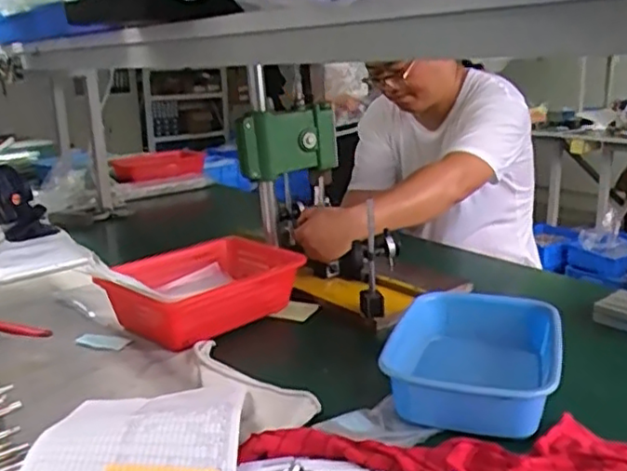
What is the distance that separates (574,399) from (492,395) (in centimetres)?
41.7

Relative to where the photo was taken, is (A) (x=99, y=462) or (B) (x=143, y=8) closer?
(A) (x=99, y=462)

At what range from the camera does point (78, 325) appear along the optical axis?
40.99 inches

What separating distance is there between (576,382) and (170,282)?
712 mm

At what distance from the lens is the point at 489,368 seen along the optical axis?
942 millimetres

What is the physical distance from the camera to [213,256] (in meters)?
1.16

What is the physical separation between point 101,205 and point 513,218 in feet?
3.53

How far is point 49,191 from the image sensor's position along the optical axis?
5.748ft

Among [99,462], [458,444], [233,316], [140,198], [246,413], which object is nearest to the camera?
[99,462]

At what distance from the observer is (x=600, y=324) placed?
1.00 metres

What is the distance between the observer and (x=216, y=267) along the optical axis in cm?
117.4

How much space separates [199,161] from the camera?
217.1 centimetres

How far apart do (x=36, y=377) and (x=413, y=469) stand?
52.0 cm

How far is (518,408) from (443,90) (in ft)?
3.60

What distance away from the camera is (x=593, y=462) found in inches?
25.62

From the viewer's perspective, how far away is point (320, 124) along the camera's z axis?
1.19 metres

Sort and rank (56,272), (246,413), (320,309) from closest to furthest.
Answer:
1. (246,413)
2. (320,309)
3. (56,272)

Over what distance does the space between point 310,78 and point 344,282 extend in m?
0.38

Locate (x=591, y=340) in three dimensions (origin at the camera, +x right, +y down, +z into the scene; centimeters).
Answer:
(44.3, 16.7, 101.7)

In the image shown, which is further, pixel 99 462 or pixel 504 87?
pixel 504 87

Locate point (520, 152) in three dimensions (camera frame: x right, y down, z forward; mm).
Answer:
(450, -181, 1388)

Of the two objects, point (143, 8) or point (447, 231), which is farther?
point (447, 231)

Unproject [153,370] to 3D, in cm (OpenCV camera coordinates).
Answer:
(-22.3, 18.8, 89.0)
